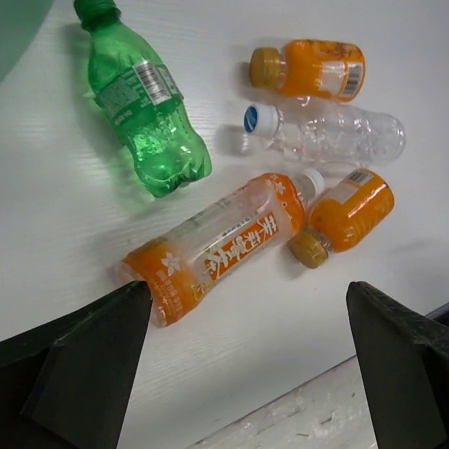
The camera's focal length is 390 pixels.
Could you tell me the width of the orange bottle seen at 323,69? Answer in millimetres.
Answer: Maybe 53 mm.
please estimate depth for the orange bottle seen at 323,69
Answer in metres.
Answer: It's roughly 0.393 m from the lens.
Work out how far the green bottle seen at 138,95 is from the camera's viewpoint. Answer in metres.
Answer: It's about 0.284 m away.
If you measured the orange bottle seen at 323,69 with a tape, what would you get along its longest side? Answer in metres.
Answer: Approximately 0.123 m.
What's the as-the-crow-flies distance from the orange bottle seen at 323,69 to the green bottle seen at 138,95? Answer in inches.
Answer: I'd say 7.9 in.
